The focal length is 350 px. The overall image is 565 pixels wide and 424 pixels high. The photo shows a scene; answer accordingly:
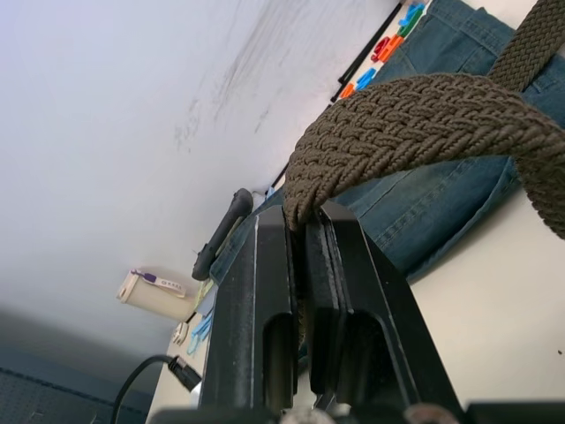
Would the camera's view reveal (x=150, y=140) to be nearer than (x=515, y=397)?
No

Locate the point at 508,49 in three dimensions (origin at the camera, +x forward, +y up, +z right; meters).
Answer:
(0.277, 0.128, 0.183)

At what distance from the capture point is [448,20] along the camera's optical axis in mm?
410

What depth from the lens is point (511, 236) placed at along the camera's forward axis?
0.694 feet

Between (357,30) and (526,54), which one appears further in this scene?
(357,30)

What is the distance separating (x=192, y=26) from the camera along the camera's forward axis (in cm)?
63.2

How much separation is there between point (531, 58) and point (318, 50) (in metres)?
0.442

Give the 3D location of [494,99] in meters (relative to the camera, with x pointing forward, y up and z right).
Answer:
(0.068, 0.021, 0.042)

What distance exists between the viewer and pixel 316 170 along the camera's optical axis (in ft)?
0.249

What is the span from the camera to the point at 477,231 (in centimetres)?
23.6

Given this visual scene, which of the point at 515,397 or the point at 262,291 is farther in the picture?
the point at 515,397

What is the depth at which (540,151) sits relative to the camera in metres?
0.067

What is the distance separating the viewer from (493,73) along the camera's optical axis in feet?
0.935

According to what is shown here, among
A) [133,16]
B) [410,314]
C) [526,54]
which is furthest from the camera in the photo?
[133,16]

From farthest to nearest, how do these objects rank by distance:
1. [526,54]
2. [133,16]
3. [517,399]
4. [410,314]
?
1. [133,16]
2. [526,54]
3. [517,399]
4. [410,314]

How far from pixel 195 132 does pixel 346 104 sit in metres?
0.693

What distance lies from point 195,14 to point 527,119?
0.679 meters

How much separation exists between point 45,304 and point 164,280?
0.376 m

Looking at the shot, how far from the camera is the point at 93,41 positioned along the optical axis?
0.643m

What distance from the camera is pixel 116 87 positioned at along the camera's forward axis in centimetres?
68.5

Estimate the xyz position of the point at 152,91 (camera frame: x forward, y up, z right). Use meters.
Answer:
(0.689, 0.232, -0.260)

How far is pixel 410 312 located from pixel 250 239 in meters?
0.035

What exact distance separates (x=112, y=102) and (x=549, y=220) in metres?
0.768
